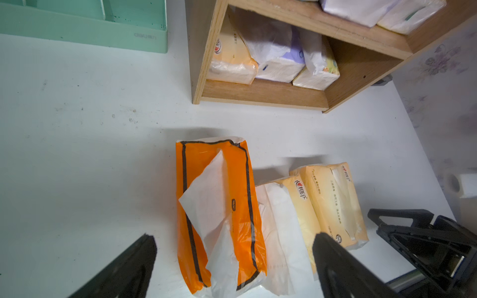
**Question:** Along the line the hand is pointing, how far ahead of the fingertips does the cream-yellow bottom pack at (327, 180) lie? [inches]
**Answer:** 6.1 inches

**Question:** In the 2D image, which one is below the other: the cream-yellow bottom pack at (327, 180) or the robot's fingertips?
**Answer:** the robot's fingertips

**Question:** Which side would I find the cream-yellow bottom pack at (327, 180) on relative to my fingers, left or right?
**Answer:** right

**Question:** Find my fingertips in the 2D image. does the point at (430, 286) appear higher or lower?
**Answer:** lower

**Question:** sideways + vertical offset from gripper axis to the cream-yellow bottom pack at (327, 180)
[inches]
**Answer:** 5.8 inches to the right / 3.1 inches down

